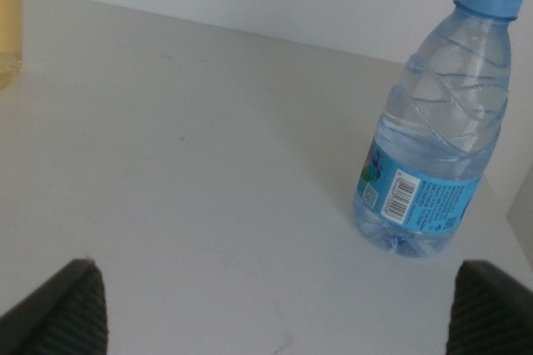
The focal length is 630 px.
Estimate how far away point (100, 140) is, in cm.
43.1
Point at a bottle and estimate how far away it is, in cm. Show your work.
Pixel: (446, 104)
Edge pixels: (391, 90), (498, 135)
Apparent size = sqrt((498 - 391)^2 + (135 - 90)^2) = 116 px
Actual size: about 6.3 cm
Distance from the camera = focal length * actual size / apparent size = 630 * 6.3 / 116 = 34.2 cm
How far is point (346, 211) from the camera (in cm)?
42.4
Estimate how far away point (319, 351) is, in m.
0.32
